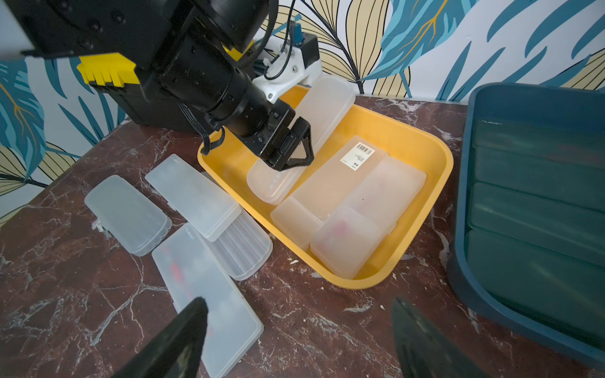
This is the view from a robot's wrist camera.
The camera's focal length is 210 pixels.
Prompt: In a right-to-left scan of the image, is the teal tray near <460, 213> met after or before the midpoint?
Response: Before.

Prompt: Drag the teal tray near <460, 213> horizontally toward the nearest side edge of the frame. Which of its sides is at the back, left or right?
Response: Left.

